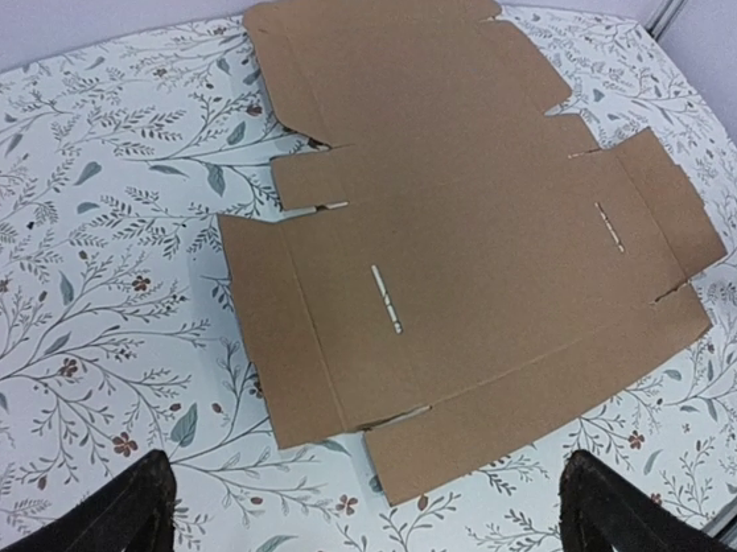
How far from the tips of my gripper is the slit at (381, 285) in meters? 0.267 m
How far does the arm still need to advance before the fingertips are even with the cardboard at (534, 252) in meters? 0.295 m
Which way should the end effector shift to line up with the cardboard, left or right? right
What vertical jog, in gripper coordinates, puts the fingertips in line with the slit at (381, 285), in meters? down by 0.088 m
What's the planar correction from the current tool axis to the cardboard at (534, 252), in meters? right by 0.152 m; down by 0.079 m
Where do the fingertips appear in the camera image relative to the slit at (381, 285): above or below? below
